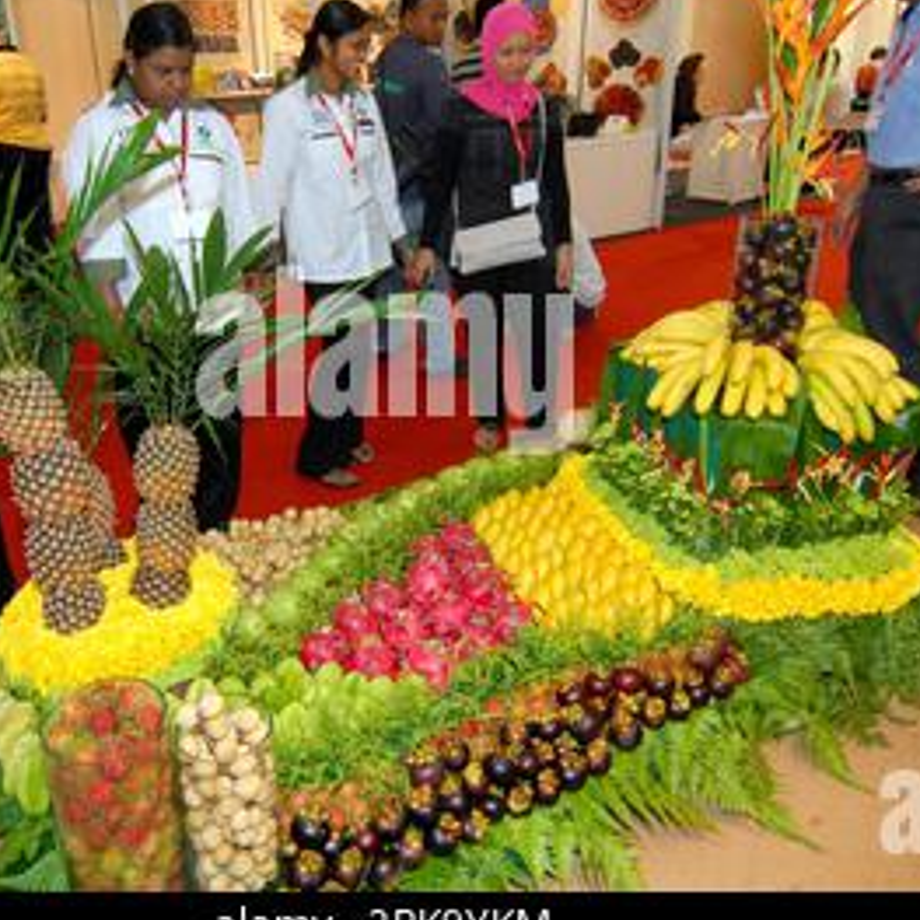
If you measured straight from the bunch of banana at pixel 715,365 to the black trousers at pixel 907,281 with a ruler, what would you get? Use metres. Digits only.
1.57
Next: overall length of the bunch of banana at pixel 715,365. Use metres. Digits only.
0.31
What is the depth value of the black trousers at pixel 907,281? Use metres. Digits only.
3.18
